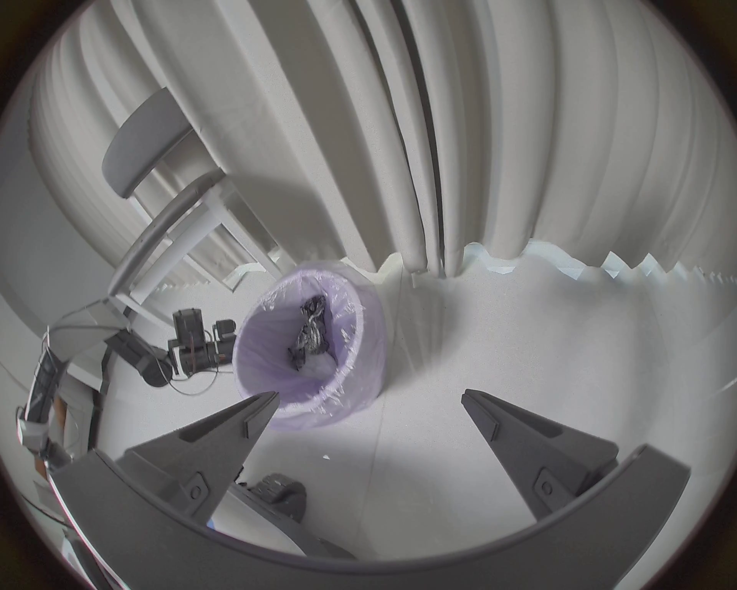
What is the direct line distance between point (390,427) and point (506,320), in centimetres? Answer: 35.2 cm
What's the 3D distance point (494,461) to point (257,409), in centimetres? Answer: 43.0 cm
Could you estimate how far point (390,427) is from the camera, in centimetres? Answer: 36.1 cm
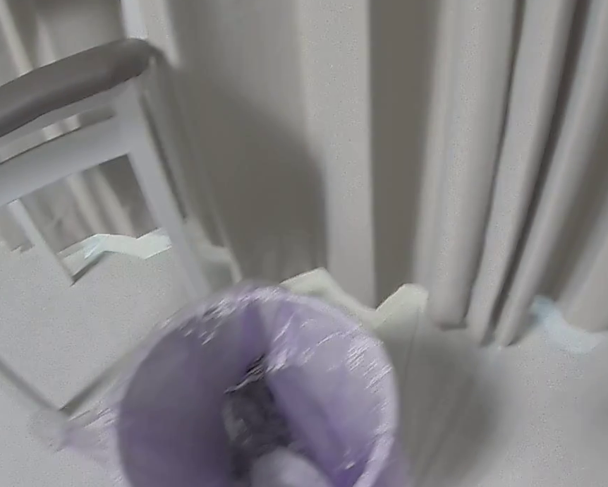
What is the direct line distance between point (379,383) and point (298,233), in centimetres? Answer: 38.0 cm
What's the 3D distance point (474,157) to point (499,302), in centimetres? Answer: 20.8 cm
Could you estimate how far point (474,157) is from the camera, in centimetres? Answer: 35.4 cm
